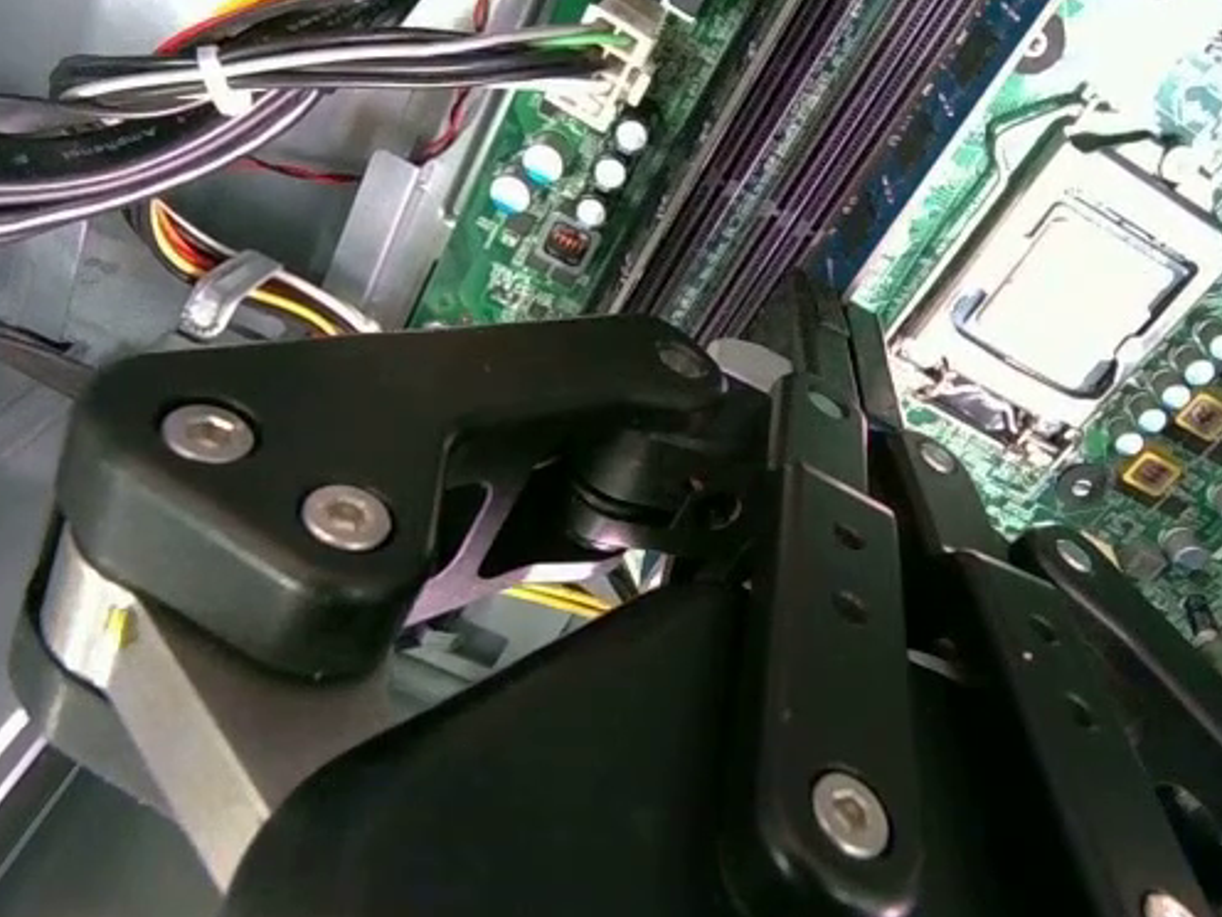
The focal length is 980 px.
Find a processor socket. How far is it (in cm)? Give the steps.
Position in the image: (1085, 262)
Endpoints: (993, 396), (1148, 173)
Size in the image = √((1148 - 993)² + (396 - 173)²) = 272 px
Real size ≈ 5.6 cm
Depth = focal length × real size / size in the image = 980 × 5.6 / 272 = 20.2 cm
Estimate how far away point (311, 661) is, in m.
0.07
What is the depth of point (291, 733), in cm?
6.7
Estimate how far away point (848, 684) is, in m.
0.07
